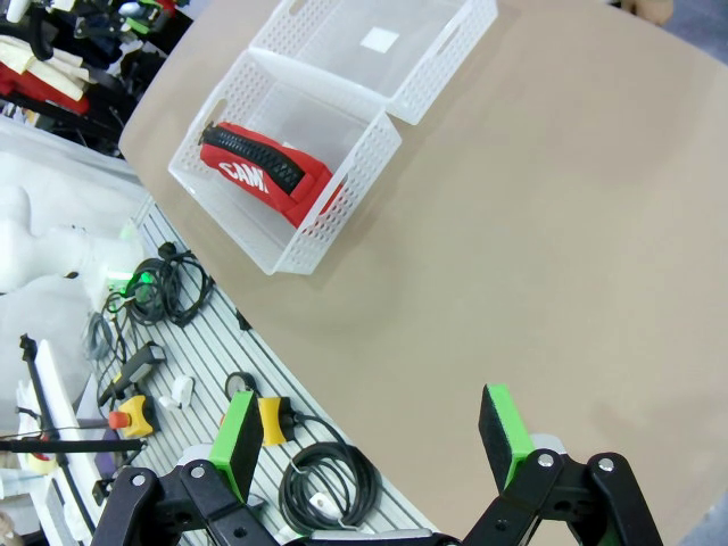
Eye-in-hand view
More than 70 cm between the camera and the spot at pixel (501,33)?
No
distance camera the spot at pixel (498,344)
Roughly 37.3 cm
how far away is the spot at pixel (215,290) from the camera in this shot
Roughly 75.7 cm
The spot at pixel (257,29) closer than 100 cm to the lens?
Yes
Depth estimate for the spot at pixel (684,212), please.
Roughly 30.2 cm
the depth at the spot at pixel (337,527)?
Roughly 53.1 cm
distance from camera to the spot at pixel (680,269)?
Roughly 29.8 cm
